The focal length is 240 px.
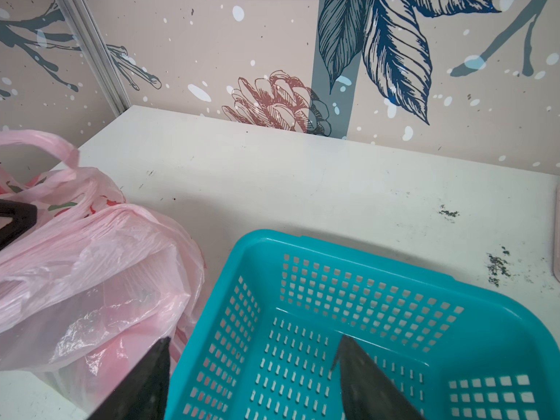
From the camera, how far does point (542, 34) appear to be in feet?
1.224

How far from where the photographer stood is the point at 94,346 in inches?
7.07

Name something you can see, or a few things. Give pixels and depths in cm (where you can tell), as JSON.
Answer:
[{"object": "loop handle", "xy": [21, 141]}, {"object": "bag", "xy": [77, 266], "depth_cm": 14.5}]

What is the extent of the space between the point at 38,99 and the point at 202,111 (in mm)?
365

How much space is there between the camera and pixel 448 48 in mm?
411

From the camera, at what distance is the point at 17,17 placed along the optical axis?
0.438m

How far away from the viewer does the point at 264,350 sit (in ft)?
0.936

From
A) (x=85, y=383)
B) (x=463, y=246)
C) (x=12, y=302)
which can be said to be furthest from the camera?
(x=463, y=246)

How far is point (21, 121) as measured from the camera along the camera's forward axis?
0.479 meters

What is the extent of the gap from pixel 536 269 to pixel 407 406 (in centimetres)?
42.0

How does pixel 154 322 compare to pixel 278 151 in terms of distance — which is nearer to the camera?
pixel 154 322

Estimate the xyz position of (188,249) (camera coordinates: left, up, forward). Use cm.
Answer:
(7.8, -3.1, 20.1)

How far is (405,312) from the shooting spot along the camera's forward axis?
257 mm

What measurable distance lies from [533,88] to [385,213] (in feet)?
0.923

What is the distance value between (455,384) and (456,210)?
0.833ft

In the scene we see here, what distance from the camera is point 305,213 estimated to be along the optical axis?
0.418 metres

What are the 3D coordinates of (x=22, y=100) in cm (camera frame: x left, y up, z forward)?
(55.7, 22.3, 47.3)

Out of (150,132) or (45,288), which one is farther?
(150,132)
